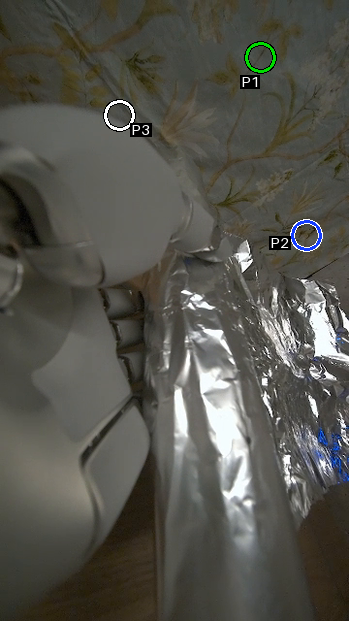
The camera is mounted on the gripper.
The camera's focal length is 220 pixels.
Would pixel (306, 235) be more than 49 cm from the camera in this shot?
yes

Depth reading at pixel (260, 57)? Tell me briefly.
About 35.0 cm from the camera.

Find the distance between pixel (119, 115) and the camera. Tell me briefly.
Roughly 39.0 cm.

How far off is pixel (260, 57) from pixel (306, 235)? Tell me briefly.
About 47.4 cm.

